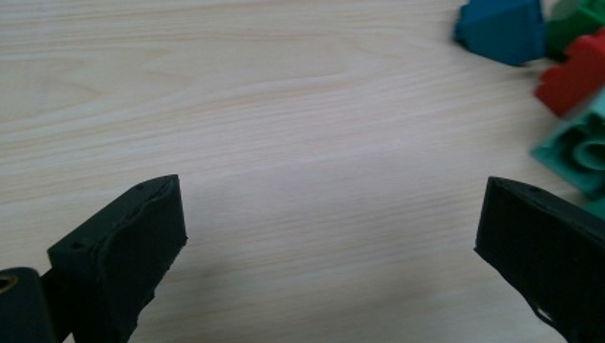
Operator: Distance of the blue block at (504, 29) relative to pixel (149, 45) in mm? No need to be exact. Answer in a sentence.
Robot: My estimate is 175 millimeters.
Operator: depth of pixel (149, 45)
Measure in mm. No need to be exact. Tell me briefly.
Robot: 157 millimeters.
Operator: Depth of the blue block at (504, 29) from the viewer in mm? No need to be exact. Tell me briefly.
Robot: 146 millimeters.
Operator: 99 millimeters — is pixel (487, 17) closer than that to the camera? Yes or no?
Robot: No
